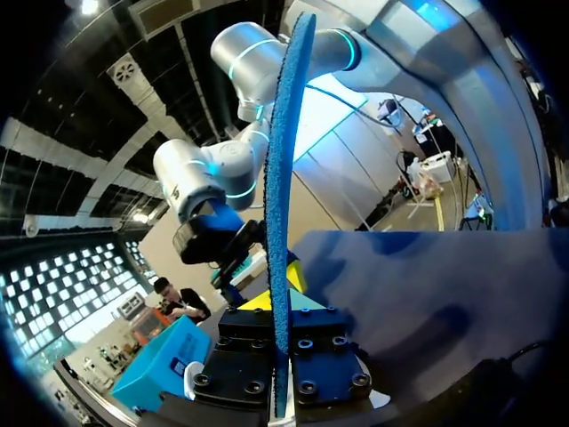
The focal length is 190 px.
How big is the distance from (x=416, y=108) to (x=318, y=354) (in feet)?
8.87

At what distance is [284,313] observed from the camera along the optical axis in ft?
0.22

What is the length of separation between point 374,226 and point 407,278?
2103 mm

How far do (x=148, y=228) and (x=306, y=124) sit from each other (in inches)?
281.84

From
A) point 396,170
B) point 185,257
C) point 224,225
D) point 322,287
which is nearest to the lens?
point 185,257

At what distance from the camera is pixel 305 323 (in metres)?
0.07

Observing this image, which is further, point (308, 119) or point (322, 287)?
point (308, 119)

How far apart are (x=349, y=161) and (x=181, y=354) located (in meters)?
2.44

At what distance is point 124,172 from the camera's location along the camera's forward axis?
384.4 centimetres

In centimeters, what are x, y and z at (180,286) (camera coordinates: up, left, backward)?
(-94.4, 141.1, -218.2)

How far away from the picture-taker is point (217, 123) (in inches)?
210.94

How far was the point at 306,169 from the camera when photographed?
2116 millimetres

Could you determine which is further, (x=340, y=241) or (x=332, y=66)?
(x=340, y=241)

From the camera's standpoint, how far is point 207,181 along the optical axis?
0.908 ft

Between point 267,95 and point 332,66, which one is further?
point 332,66

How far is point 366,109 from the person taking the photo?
232.4 centimetres

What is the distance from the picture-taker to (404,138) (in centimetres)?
207.1

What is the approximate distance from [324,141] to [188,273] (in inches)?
96.32

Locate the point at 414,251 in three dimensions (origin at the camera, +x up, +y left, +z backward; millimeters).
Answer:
(-61, -241, -279)

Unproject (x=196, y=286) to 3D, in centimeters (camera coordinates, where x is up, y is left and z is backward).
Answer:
(-91.6, 114.4, -220.2)

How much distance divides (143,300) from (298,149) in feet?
12.13

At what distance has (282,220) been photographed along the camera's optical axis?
2.31 inches

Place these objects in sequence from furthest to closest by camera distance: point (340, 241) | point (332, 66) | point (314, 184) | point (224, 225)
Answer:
point (314, 184) → point (340, 241) → point (332, 66) → point (224, 225)
